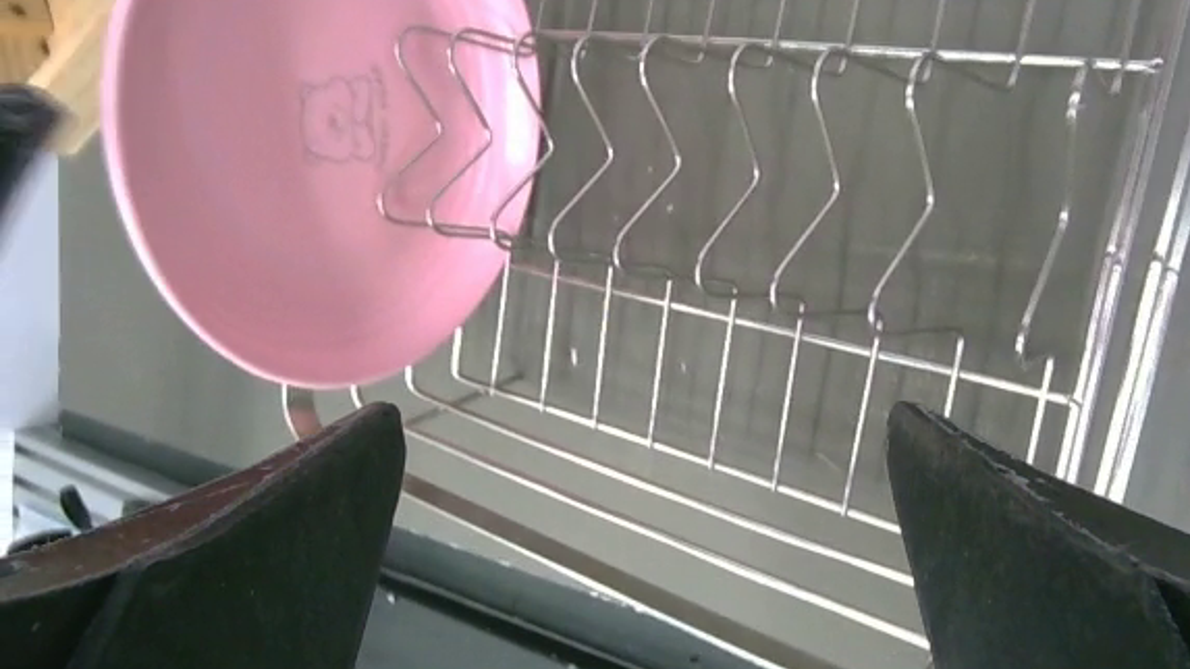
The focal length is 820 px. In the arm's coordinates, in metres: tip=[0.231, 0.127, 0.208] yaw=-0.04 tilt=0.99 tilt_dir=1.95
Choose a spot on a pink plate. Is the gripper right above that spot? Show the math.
Pink plate: pixel (260, 104)
Spot straight below the gripper: (910, 360)
Offset right in the picture ≈ -0.187 m
Offset up in the picture ≈ 0.088 m
Picture right, in the arm's axes = (cos(yaw), sin(yaw)) = (cos(-0.04), sin(-0.04)) = (0.999, -0.040)
Picture up, in the arm's axes = (-sin(yaw), cos(yaw)) = (0.040, 0.999)
Move = offset right × picture right + offset up × picture up = -0.187 × (0.999, -0.040) + 0.088 × (0.040, 0.999) = (-0.183, 0.095) m
Target = tip + move = (0.231, 0.127) + (-0.183, 0.095) = (0.048, 0.222) m
Length of the move = √((-0.183)² + 0.095²) = 0.206 m
Lined up (within 0.02 m)? 0.206 ≥ 0.02, so no
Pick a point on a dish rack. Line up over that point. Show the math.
Dish rack: pixel (869, 82)
Spot straight below the gripper: (910, 360)
Offset right in the picture ≈ -0.017 m
Offset up in the picture ≈ 0.109 m
Picture right, in the arm's axes = (cos(yaw), sin(yaw)) = (cos(-0.04), sin(-0.04)) = (0.999, -0.040)
Picture up, in the arm's axes = (-sin(yaw), cos(yaw)) = (0.040, 0.999)
Move = offset right × picture right + offset up × picture up = -0.017 × (0.999, -0.040) + 0.109 × (0.040, 0.999) = (-0.013, 0.110) m
Target = tip + move = (0.231, 0.127) + (-0.013, 0.110) = (0.218, 0.237) m
Length of the move = √((-0.013)² + 0.110²) = 0.111 m
Lined up already (within 0.02 m)? 0.111 ≥ 0.02, so no
